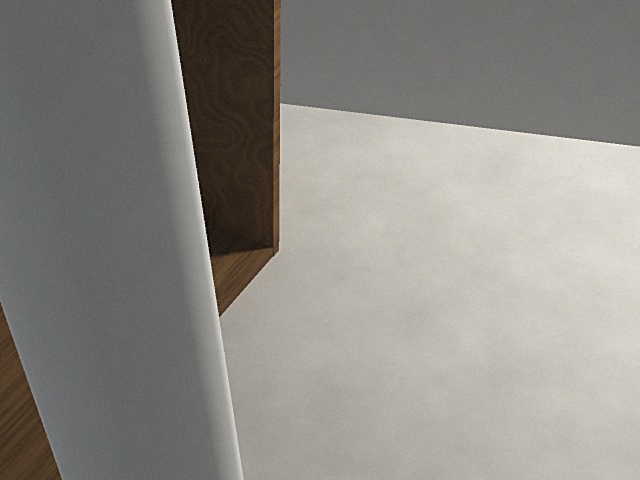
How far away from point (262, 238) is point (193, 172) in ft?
2.41

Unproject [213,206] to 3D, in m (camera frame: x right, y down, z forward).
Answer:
(-0.083, -0.026, 1.046)

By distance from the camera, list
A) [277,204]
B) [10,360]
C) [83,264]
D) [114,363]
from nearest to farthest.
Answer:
[83,264], [114,363], [10,360], [277,204]

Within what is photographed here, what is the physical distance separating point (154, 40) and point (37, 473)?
0.64 meters

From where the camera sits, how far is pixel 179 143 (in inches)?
11.31

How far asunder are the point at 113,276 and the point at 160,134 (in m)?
0.04

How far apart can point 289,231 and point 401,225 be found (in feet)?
0.30

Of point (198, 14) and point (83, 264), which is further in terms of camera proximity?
point (198, 14)

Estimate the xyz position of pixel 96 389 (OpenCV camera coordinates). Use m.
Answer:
(-0.054, 0.036, 0.324)

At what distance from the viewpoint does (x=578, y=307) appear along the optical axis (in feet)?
3.31

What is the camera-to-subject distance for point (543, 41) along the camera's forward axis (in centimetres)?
271.2

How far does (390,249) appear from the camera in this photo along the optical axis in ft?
3.47

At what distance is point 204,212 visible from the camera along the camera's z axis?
1055mm

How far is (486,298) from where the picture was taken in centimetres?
101.3

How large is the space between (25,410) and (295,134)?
0.39 metres

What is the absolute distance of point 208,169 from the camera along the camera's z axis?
1.03 metres

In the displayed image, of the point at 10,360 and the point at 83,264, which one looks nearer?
the point at 83,264

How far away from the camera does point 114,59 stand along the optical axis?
9.99 inches

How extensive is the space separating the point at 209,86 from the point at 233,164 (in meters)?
0.07

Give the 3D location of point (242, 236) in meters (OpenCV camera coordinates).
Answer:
(-0.061, -0.003, 1.049)

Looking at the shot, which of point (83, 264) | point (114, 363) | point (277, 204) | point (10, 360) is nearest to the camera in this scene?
point (83, 264)

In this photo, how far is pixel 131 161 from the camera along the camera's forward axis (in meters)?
0.27

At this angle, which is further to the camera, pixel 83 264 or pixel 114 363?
pixel 114 363
